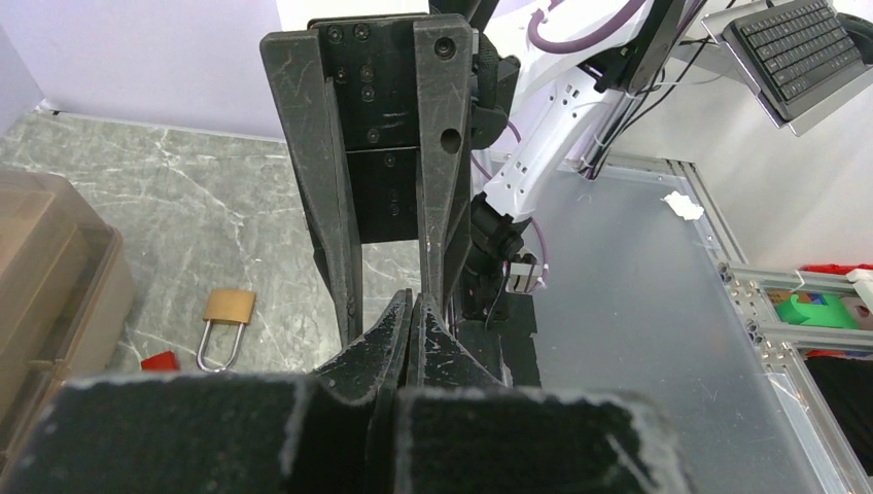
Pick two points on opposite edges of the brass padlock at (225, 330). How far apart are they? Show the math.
Real size ≈ 5.1 cm
Edges: (205, 325), (242, 335)
Size in pixels = √((242 - 205)² + (335 - 325)²) = 38 px
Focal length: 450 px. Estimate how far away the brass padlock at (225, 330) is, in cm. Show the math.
Distance from the camera = focal length × real size / size in pixels = 450 × 5.1 / 38 = 60.4 cm
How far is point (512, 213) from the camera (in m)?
0.573
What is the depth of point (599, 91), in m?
0.467
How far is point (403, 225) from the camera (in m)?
0.216
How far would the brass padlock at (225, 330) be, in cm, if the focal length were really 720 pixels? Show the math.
Distance from the camera = focal length × real size / size in pixels = 720 × 5.1 / 38 = 96.6 cm
